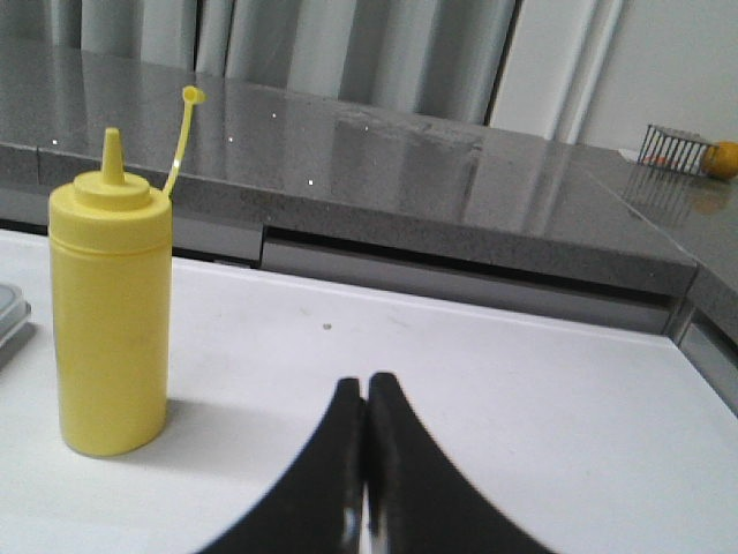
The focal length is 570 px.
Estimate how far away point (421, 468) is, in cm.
7.9
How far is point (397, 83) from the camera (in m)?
1.150
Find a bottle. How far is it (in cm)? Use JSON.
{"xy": [108, 218], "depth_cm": 29.1}
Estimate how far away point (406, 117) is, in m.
1.080
